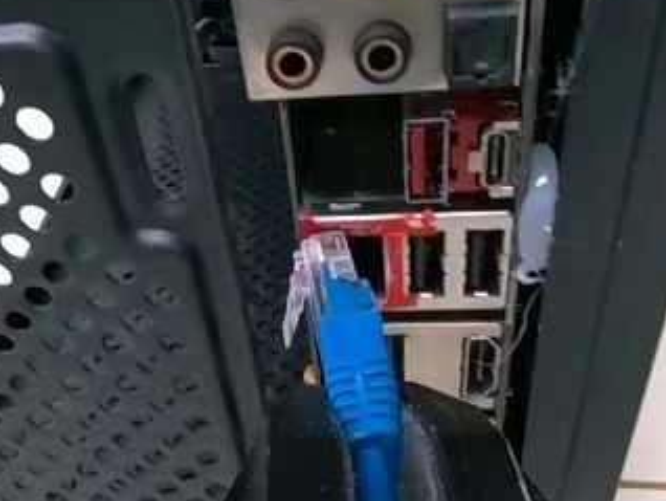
How far from the camera would you say pixel (x=604, y=227) is?
Options: 128 mm | 82 mm
128 mm
How far does the camera sit from pixel (x=438, y=95)?
Options: 119 mm | 250 mm
119 mm
depth from camera for pixel (x=396, y=128)
Options: 250 mm | 123 mm | 356 mm | 175 mm
123 mm
What's the depth of pixel (x=486, y=336) in this frame?
Options: 142 mm | 219 mm | 340 mm
142 mm
Is distance camera to pixel (x=212, y=84) smaller than 200 mm?
Options: Yes | No
Yes
Tell me the distance from the camera to pixel (x=428, y=139).
Options: 79 mm | 121 mm
121 mm
Tell me the distance from the viewpoint to pixel (x=509, y=202).
Options: 60 mm | 127 mm | 272 mm
127 mm
